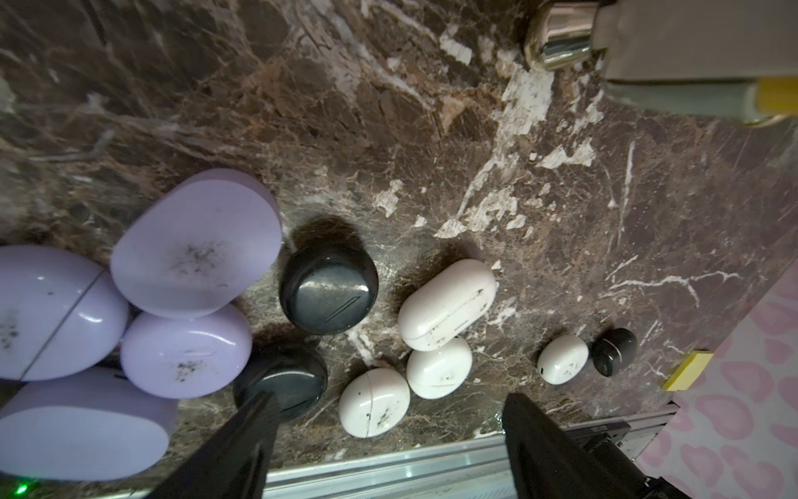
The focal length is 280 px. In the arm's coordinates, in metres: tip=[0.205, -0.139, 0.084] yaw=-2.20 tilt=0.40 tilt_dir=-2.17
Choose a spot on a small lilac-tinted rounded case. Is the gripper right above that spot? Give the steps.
Small lilac-tinted rounded case: at (184, 357)
Spot straight below the gripper: (348, 311)
Offset right in the picture ~ -0.071 m
Offset up in the picture ~ -0.002 m
Picture right, in the arm's axes = (cos(yaw), sin(yaw)) = (cos(-2.20), sin(-2.20)) = (-0.589, -0.808)
Picture up, in the arm's axes = (-sin(yaw), cos(yaw)) = (0.808, -0.589)
Move = offset right * picture right + offset up * picture up = -0.071 * (-0.589, -0.808) + (-0.002) * (0.808, -0.589) = (0.040, 0.059) m
Goal = tip + move = (0.205, -0.139) + (0.040, 0.059) = (0.245, -0.080) m
Distance to move = sqrt(0.040**2 + 0.059**2) = 0.071 m
Lined up (within 0.02 m)? 0.071 >= 0.02, so no
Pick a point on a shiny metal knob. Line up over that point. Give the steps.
Shiny metal knob: at (561, 26)
Spot straight below the gripper: (348, 311)
Offset right in the picture ~ 0.100 m
Offset up in the picture ~ 0.115 m
Picture right, in the arm's axes = (cos(yaw), sin(yaw)) = (cos(-2.20), sin(-2.20)) = (-0.589, -0.808)
Picture up, in the arm's axes = (-sin(yaw), cos(yaw)) = (0.808, -0.589)
Move = offset right * picture right + offset up * picture up = 0.100 * (-0.589, -0.808) + 0.115 * (0.808, -0.589) = (0.034, -0.149) m
Goal = tip + move = (0.205, -0.139) + (0.034, -0.149) = (0.239, -0.288) m
Distance to move = sqrt(0.034**2 + (-0.149)**2) = 0.153 m
Lined up already (within 0.02 m)? 0.153 >= 0.02, so no
